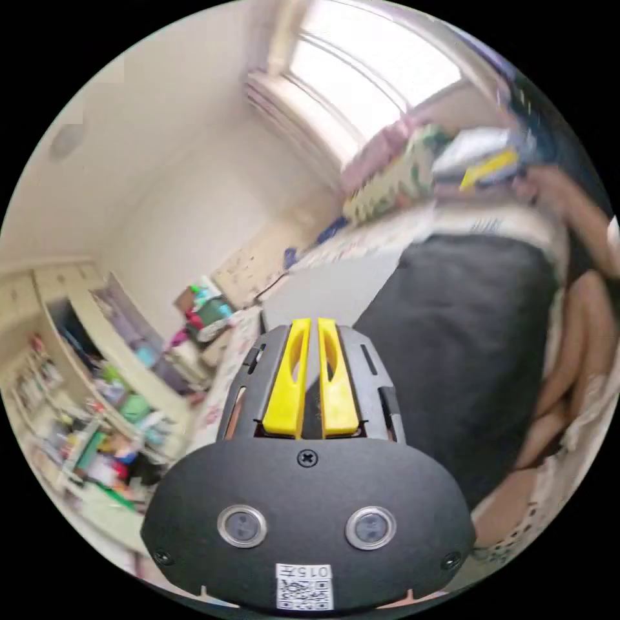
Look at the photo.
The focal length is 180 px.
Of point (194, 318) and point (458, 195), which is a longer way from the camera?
point (194, 318)
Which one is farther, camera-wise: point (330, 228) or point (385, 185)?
Point (330, 228) is the more distant one.
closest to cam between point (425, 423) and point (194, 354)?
It looks like point (425, 423) is nearer.
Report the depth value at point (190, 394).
Looks like 2.41 m.
